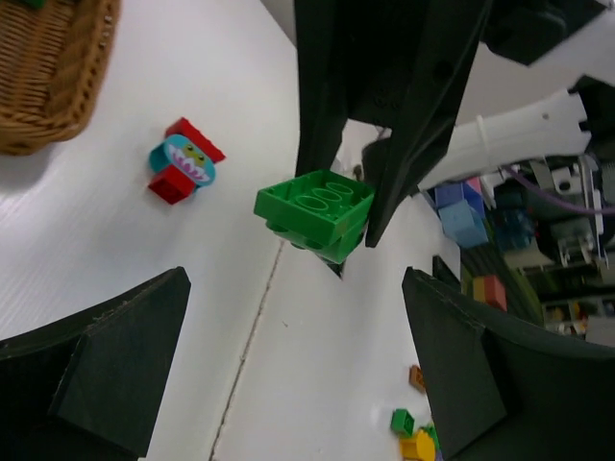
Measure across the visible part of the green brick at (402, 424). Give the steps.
Actual size ≈ 4.5 cm
Opposite edges: (402, 409), (402, 437)
Size in pixels = 437 − 409 = 28 px
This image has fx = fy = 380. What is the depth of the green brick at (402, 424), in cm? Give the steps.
Distance = focal length × actual size / size in pixels = 380 × 4.5 / 28 = 61.1 cm
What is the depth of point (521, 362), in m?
0.068
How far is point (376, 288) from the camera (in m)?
0.663
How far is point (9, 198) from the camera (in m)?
0.283
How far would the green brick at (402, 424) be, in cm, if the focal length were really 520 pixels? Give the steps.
Distance = focal length × actual size / size in pixels = 520 × 4.5 / 28 = 83.6 cm
